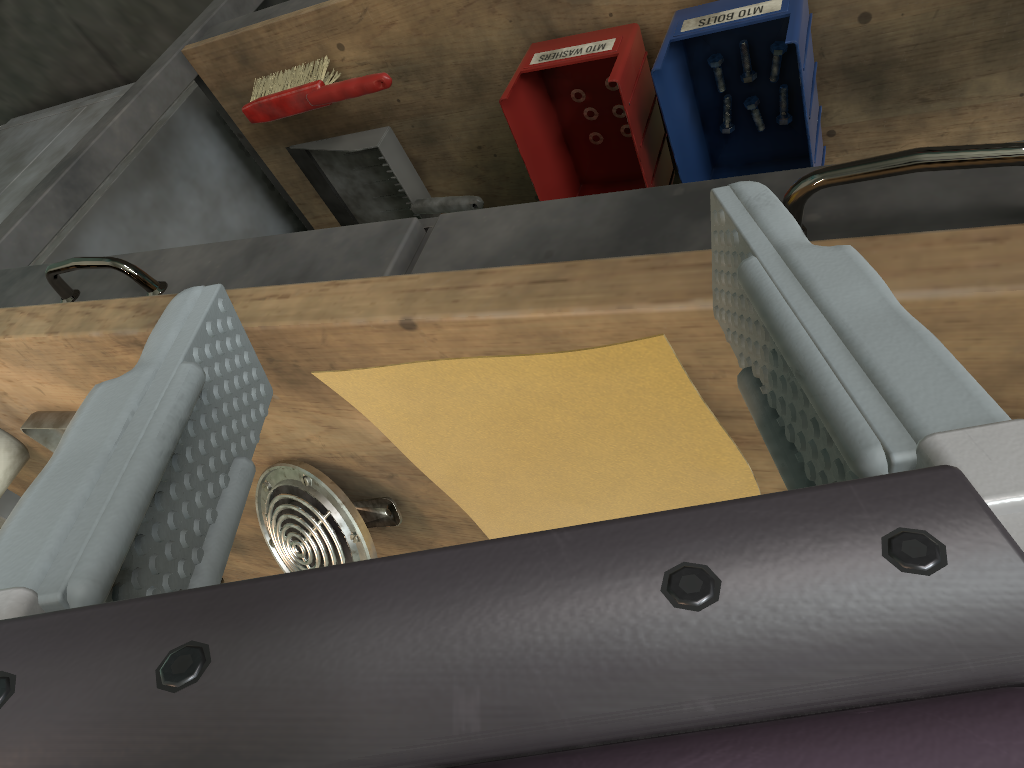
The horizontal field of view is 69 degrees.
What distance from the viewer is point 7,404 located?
0.722 meters

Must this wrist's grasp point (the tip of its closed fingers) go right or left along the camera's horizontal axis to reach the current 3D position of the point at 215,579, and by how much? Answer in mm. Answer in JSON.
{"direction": "left", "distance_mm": 39}

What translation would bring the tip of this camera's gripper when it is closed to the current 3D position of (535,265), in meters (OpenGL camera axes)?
(0.020, 0.044, -0.241)

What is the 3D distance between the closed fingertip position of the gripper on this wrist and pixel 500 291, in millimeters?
241

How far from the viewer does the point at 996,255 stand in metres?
0.289

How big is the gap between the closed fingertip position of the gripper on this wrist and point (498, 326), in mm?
236

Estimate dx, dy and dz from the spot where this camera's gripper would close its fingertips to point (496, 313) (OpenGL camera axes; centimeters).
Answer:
(-0.1, 1.8, -23.0)

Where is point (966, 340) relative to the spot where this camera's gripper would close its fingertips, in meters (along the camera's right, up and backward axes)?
(0.190, 0.000, -0.150)

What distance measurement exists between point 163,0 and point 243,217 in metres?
0.406

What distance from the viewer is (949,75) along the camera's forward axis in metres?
0.839

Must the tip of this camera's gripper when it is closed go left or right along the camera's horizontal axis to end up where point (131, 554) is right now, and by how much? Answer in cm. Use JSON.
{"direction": "left", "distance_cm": 4.4}

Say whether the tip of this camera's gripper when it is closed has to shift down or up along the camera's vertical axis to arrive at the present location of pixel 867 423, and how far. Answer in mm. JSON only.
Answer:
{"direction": "down", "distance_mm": 22}

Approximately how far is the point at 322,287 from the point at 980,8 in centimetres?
75.4

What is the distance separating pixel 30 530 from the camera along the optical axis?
0.316ft

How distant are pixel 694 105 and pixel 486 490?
0.629 m

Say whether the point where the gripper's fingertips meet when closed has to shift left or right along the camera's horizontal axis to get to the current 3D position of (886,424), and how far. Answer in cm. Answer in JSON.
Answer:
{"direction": "right", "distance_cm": 5.0}

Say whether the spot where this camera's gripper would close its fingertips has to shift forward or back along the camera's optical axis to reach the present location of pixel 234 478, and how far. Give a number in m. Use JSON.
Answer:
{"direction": "back", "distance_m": 0.018}

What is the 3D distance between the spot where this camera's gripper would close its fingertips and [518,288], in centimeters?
23.7

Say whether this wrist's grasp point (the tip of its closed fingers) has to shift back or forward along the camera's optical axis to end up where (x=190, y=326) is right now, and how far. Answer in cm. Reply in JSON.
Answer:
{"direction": "back", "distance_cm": 1.8}

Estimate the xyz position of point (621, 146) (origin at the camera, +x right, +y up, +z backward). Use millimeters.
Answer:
(151, 328, -1039)
